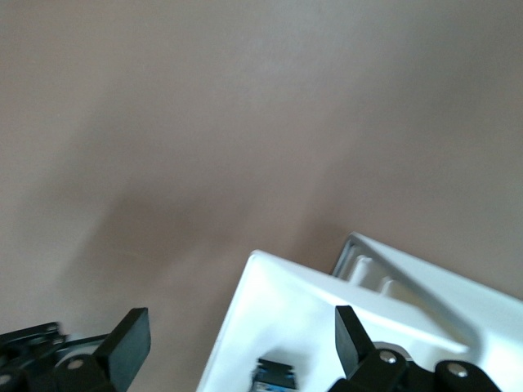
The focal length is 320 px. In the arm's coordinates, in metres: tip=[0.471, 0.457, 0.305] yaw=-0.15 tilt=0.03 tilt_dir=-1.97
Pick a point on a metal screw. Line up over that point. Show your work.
Metal screw: at (456, 369)
Spot straight below the gripper: (248, 261)
Gap right in the picture ≈ 0.069 m
Gap up in the picture ≈ 0.018 m (measured in the arm's xy plane; from this camera angle, the point appears below the landing spot)
Picture right, in the arm's axes = (cos(yaw), sin(yaw)) = (cos(-0.15), sin(-0.15)) = (0.989, -0.149)
Picture up, in the arm's axes = (-sin(yaw), cos(yaw)) = (0.149, 0.989)
Move = gap right × picture right + gap up × picture up = 0.069 × (0.989, -0.149) + 0.018 × (0.149, 0.989) = (0.071, 0.008) m
New position = tip + move = (0.471, 0.457) + (0.071, 0.008) = (0.542, 0.465) m
Length of the move = √(0.071² + 0.008²) = 0.071 m
Lined up before the move (within 0.02 m)? 0.071 ≥ 0.02, so no
